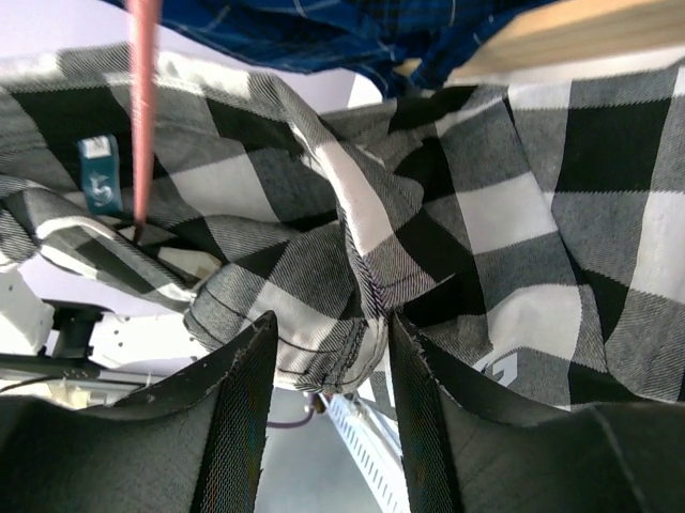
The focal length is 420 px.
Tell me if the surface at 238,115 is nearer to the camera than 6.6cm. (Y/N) N
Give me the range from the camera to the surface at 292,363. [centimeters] Somewhere near 16.5cm.
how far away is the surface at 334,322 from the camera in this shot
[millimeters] About 166mm from the camera.
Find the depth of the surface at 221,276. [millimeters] 181mm or so.
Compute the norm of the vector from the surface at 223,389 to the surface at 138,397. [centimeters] Estimated: 1.5cm.
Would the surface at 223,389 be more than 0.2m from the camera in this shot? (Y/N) N
